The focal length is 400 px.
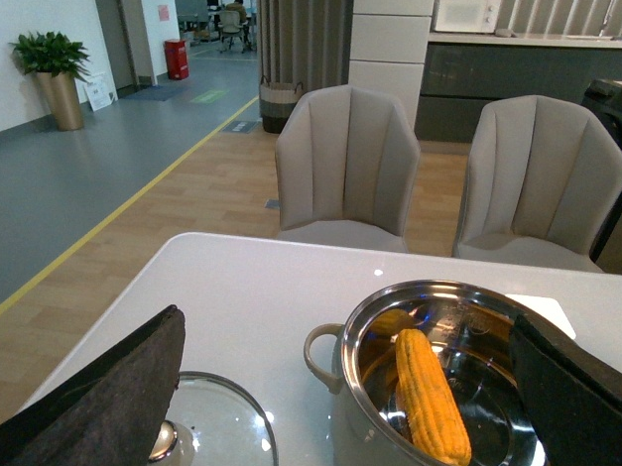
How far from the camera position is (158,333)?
8.5 centimetres

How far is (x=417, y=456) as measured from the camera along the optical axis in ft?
0.972

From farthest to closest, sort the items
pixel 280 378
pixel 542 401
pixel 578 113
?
pixel 578 113, pixel 280 378, pixel 542 401

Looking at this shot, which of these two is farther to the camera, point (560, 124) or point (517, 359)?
point (560, 124)

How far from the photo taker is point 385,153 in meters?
1.355

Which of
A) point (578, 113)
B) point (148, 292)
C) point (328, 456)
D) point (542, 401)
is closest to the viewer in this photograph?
point (542, 401)

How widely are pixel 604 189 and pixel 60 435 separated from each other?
1.531 metres

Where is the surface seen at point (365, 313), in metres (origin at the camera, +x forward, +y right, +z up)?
(0.427, 0.059, -0.087)

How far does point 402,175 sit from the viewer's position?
4.343 feet

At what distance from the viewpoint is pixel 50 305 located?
1753mm

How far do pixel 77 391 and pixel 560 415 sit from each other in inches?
3.68

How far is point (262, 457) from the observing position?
0.429 m

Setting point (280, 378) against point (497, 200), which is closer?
point (280, 378)

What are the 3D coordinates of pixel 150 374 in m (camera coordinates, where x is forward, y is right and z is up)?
(0.081, -0.033, -0.029)

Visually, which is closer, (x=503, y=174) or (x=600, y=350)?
(x=600, y=350)

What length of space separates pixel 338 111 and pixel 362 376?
108.8cm

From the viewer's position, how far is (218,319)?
622 millimetres

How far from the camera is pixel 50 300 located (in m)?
1.784

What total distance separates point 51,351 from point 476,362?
5.446 feet

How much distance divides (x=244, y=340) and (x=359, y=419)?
0.928 feet

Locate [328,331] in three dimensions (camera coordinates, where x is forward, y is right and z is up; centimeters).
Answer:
(42.1, 1.9, -10.5)

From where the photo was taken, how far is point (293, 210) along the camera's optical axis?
1.439 metres

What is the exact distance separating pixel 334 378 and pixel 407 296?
0.136 meters
